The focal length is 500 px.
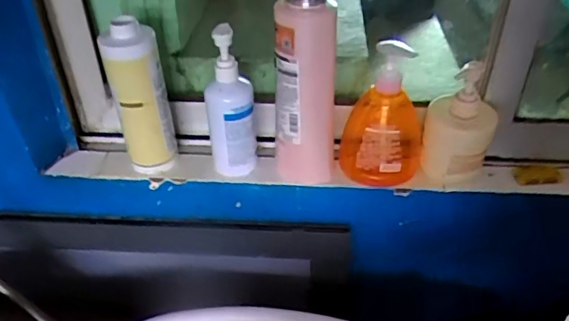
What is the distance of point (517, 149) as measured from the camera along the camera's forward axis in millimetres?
630

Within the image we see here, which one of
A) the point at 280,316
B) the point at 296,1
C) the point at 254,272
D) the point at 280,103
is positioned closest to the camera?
the point at 296,1

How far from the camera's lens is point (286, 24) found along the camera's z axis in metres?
0.516

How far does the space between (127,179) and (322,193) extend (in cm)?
25.0

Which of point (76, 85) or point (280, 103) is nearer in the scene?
point (280, 103)

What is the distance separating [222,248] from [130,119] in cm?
20.8

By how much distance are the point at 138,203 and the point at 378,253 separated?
0.326 m

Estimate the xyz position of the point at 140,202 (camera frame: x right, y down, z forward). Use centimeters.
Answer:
(-19.0, 5.5, 66.6)

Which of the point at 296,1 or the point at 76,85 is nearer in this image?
the point at 296,1

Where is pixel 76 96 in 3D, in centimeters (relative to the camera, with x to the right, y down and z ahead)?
(-28.1, -8.6, 68.2)

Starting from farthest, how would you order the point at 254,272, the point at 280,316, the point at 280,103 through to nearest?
the point at 254,272 → the point at 280,316 → the point at 280,103

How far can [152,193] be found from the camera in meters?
0.656

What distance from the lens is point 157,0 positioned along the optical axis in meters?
0.631

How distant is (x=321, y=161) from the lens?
629mm

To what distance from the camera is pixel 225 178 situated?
64.3 centimetres

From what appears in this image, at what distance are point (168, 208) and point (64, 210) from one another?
143 millimetres

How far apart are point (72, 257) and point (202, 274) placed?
0.603 ft

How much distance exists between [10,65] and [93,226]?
0.226 metres

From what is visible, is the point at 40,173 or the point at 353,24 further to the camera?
the point at 353,24

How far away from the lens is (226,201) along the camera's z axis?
652 mm

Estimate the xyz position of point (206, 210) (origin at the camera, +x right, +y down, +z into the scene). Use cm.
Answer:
(-10.3, 6.6, 66.4)

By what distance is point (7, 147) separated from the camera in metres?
0.631

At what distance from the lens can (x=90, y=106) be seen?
68.8 centimetres
